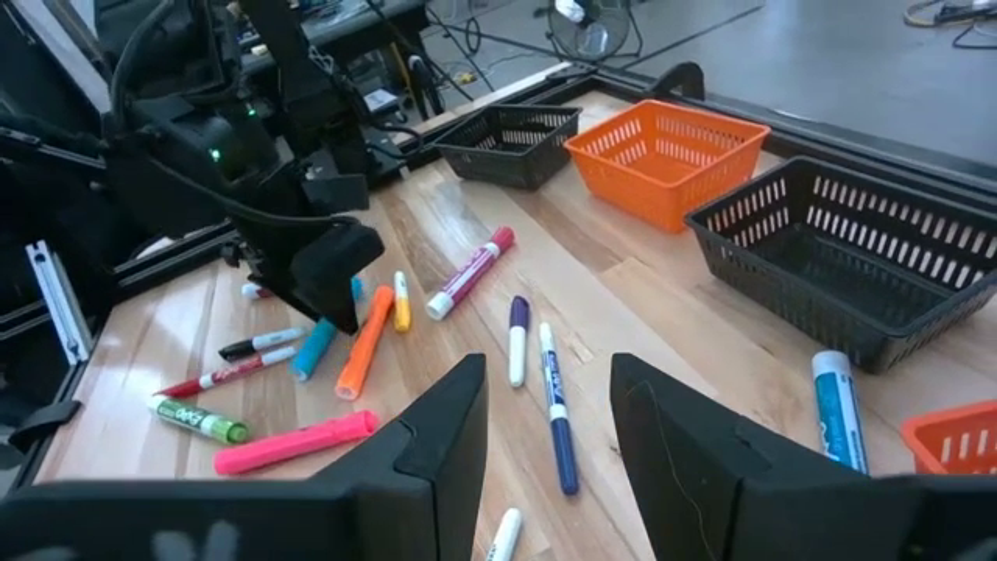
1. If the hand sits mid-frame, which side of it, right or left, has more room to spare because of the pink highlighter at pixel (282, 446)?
right
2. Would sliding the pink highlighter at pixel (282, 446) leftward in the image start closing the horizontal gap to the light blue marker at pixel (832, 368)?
no
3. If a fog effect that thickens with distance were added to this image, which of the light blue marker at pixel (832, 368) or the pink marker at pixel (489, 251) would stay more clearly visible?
the light blue marker
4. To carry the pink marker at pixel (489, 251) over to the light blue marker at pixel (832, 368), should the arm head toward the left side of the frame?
no
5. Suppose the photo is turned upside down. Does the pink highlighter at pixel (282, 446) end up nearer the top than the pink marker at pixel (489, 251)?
yes
